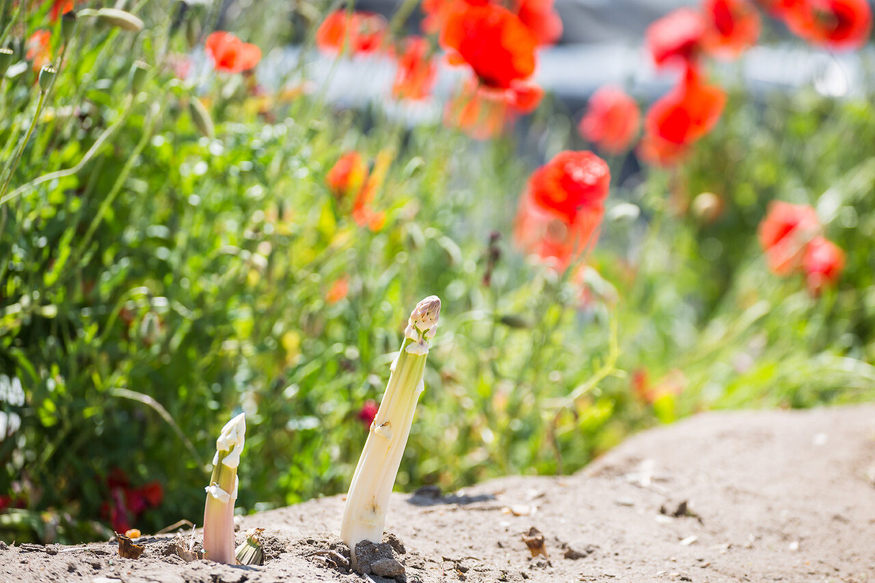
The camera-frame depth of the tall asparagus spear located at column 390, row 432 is 55 centimeters.
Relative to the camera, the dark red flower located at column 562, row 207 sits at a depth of 79 centimeters.
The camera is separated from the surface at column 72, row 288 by 69 centimeters.
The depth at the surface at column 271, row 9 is 92 centimeters.
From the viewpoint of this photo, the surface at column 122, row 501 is 70 centimeters away.
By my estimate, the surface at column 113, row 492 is 71 centimeters from the camera.
